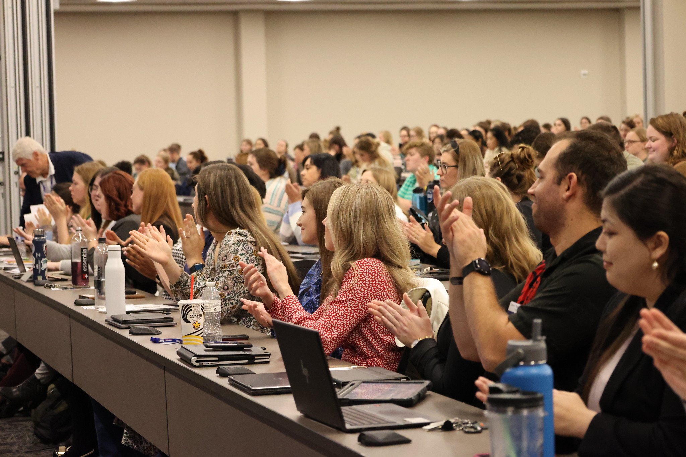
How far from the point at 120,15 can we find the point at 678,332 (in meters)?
26.4

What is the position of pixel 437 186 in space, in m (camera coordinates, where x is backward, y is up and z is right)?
(-3.77, 0.10, 0.23)

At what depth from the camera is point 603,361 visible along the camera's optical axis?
290 centimetres

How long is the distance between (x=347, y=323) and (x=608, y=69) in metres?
26.9

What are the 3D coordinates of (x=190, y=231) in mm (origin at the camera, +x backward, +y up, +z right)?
(-6454, -11, -638)

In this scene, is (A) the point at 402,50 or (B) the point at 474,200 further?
(A) the point at 402,50

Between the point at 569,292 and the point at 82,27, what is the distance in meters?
25.5

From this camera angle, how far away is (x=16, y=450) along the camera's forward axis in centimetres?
728

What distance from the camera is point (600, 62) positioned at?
101 ft

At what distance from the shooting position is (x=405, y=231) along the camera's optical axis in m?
8.02

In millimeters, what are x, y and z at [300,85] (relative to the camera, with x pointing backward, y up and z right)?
(-29280, 2718, -805)

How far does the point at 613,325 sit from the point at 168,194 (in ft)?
17.2

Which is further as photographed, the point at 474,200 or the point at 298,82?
the point at 298,82

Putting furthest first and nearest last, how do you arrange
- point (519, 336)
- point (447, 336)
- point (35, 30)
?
1. point (35, 30)
2. point (447, 336)
3. point (519, 336)

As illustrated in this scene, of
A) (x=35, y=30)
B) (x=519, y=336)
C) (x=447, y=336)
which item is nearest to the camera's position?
(x=519, y=336)

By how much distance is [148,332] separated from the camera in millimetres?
5140

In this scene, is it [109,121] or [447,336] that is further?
[109,121]

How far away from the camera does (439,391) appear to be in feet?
12.8

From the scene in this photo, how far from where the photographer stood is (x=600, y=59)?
101 feet

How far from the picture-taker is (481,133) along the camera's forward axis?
18.6 meters

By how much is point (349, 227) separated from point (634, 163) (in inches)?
281

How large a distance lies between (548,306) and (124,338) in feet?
7.08

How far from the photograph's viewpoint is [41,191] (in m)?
12.8
